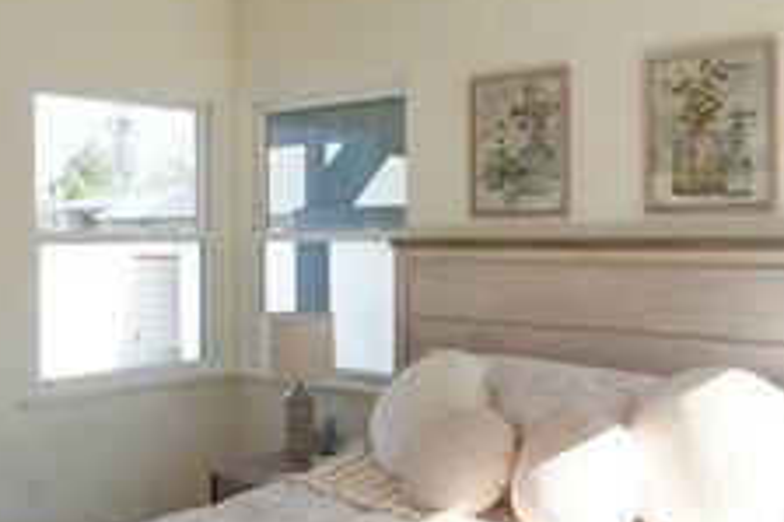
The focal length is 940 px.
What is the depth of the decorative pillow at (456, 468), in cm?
252.9
